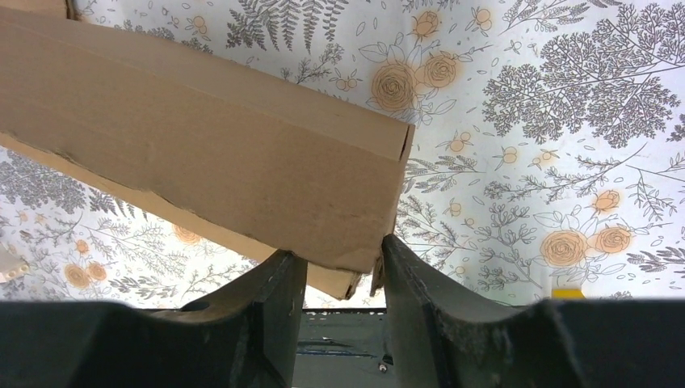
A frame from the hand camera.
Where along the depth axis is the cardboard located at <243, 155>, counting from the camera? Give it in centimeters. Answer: About 15.5 centimetres.
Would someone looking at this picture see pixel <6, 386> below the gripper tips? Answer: Yes.
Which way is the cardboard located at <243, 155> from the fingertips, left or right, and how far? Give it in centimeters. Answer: My estimate is 4.5 centimetres left.
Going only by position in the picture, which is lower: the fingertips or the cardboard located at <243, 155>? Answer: In the picture, the fingertips appear lower than the cardboard located at <243, 155>.
